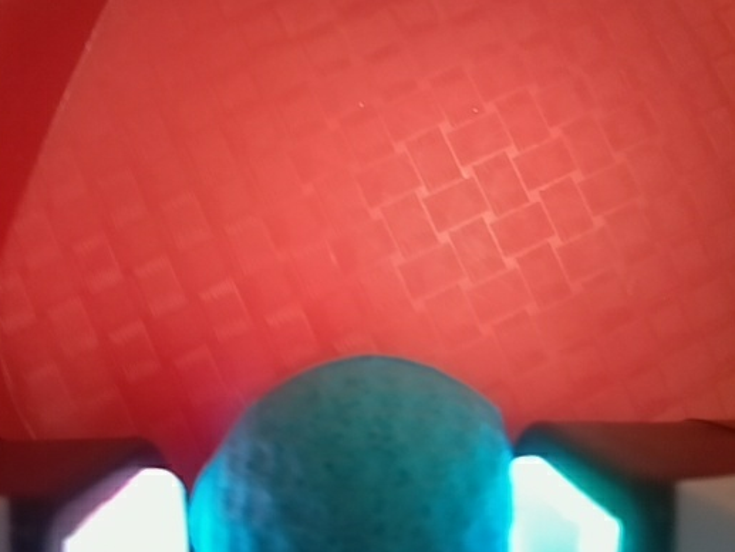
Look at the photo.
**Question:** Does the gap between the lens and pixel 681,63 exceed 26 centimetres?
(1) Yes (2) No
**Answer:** 2

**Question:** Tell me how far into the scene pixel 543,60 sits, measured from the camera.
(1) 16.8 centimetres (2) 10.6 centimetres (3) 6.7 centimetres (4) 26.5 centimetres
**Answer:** 2

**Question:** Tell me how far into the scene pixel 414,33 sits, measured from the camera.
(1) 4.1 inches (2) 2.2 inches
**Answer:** 1

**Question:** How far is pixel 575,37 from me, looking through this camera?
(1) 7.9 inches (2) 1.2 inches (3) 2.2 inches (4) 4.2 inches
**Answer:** 4

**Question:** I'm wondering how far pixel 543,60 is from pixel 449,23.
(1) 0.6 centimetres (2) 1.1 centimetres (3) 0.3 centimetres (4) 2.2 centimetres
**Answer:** 4

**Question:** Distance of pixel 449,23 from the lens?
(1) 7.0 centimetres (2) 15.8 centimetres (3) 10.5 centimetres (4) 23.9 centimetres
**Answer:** 3

